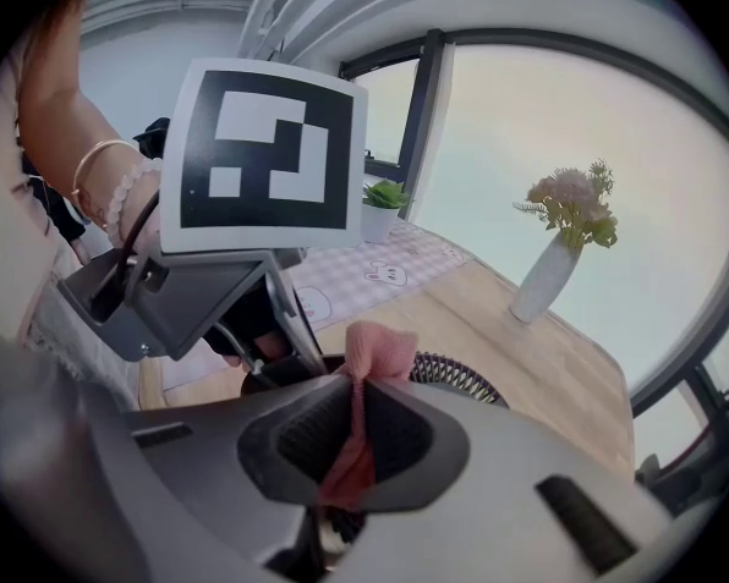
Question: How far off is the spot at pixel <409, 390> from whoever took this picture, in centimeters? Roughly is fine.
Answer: ~7 centimeters.

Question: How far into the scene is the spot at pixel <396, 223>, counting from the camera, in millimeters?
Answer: ~641 millimeters.

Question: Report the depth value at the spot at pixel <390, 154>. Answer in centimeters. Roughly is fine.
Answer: ~108 centimeters.

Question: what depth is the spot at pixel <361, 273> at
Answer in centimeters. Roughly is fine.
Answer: ~36 centimeters.

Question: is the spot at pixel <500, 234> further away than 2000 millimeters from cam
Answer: No.

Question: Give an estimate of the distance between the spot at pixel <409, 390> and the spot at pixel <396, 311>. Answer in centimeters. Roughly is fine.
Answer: ~22 centimeters.

